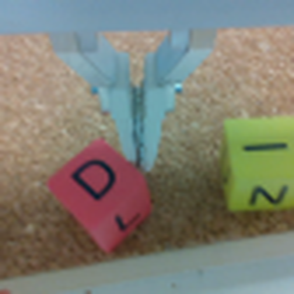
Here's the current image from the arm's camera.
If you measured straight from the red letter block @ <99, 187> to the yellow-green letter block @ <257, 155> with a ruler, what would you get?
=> about 7.6 centimetres
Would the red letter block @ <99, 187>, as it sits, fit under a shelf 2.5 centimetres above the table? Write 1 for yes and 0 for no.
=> 0
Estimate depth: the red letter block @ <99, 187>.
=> about 17.1 centimetres
